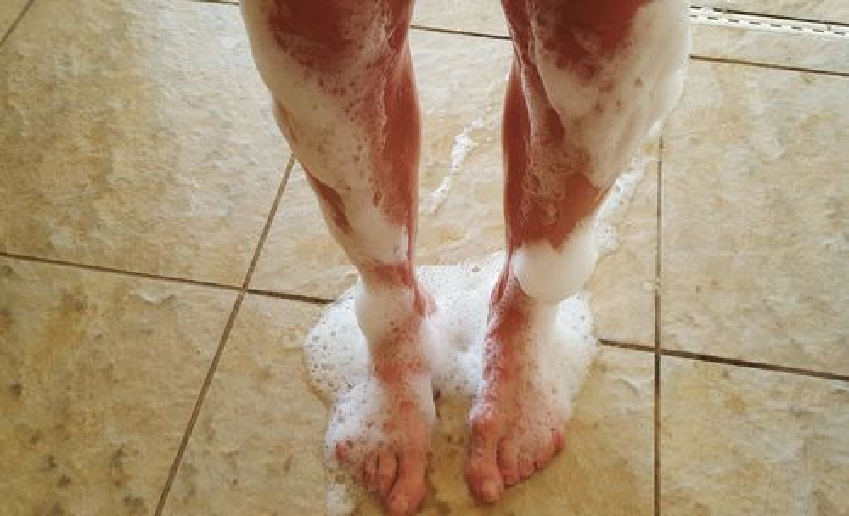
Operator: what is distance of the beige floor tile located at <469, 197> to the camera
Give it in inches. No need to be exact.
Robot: Depth: 56in.
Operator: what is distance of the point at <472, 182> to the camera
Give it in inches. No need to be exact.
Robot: Depth: 56in.
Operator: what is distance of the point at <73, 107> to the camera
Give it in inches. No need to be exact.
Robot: Depth: 60in.
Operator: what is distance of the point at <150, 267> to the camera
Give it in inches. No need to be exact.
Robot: Depth: 54in.
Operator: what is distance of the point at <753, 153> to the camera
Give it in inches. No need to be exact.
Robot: Depth: 56in.
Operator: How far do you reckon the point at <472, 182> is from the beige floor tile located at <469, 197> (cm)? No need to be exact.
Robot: My estimate is 2cm.
